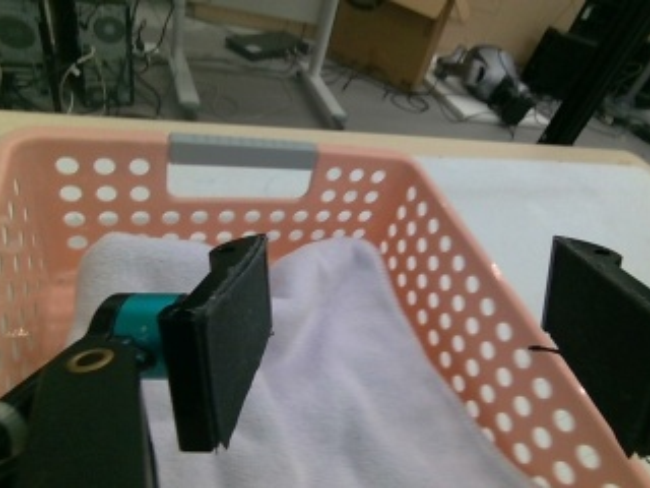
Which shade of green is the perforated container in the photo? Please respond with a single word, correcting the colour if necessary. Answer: Pink.
Which is closer: the towel at (342,387), the point at (598,454)? Reply in plain English. Answer: The point at (598,454) is the nearer one.
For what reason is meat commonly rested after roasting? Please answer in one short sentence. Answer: Resting allows the meat to retain more of its juices when it is carved.
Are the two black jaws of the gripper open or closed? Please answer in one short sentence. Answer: The jaws of the gripper are open.
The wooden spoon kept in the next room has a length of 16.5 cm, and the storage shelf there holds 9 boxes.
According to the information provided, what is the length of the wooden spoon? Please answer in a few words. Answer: It is 16.5 cm.
At what distance from the camera does the point at (399,466) appear? Reply in plain English. Answer: Somewhere near 20.8 cm.
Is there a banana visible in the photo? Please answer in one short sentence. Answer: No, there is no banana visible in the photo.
